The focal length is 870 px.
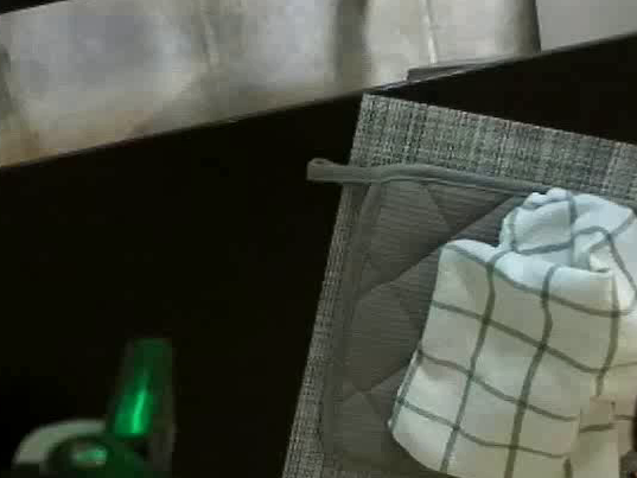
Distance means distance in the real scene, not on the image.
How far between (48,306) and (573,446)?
0.34m

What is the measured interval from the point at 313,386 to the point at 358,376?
0.03 m

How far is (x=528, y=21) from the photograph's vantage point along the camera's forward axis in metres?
1.30

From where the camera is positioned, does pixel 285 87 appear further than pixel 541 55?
Yes

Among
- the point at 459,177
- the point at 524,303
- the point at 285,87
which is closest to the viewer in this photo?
the point at 524,303

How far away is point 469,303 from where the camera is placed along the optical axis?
1.744 feet

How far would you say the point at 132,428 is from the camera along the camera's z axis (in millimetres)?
122

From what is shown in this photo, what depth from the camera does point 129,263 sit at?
1.793ft

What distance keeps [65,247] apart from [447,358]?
24.9cm

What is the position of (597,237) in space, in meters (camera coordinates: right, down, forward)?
(0.151, 0.000, 0.494)

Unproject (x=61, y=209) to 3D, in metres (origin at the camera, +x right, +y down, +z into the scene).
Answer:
(-0.162, -0.019, 0.536)

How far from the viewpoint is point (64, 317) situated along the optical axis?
1.802ft

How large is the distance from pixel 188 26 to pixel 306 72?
0.596 feet

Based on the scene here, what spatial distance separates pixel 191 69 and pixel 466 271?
81.4cm

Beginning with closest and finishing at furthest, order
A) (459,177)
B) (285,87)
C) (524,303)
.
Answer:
1. (524,303)
2. (459,177)
3. (285,87)

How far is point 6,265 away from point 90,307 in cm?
6.0

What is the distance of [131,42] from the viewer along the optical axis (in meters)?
1.23

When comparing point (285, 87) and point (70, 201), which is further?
point (285, 87)

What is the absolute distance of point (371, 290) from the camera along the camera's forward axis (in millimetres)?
556

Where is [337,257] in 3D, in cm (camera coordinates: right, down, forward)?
(1.1, 1.2, 55.6)

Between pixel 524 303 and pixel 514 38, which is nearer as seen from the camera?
pixel 524 303

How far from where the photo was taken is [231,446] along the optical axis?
575 millimetres

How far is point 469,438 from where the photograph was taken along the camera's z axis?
53.8cm
